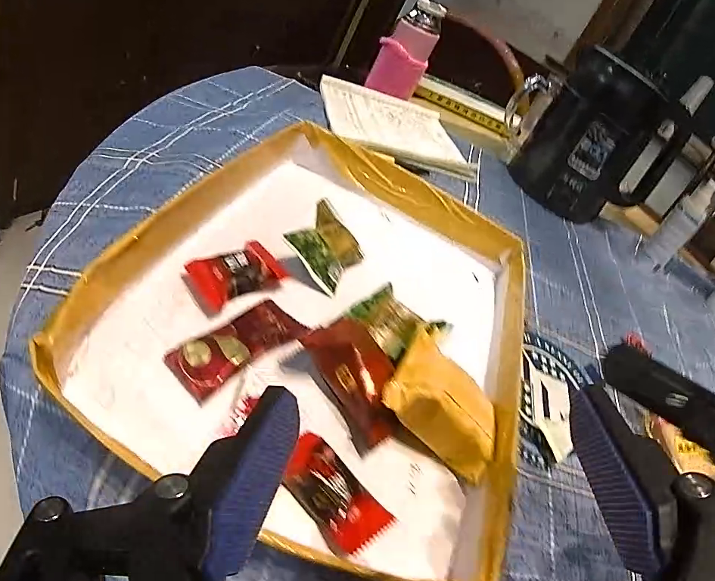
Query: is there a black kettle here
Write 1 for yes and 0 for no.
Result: 1
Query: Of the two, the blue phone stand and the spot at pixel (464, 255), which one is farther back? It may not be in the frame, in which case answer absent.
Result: absent
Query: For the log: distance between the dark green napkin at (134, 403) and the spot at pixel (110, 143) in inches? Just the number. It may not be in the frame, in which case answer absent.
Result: absent
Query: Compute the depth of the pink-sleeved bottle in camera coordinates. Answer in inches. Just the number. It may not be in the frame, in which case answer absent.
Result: 25.2
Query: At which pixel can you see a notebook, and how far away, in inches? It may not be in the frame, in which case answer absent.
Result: (393, 125), 22.5 inches
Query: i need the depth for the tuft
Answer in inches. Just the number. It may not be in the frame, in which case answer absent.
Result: absent
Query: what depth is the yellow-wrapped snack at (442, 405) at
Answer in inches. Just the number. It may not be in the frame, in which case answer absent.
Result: 9.1
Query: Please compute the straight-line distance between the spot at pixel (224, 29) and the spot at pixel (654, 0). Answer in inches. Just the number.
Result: 62.9
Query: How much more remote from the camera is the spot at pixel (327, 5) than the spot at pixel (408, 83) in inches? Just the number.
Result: 29.9
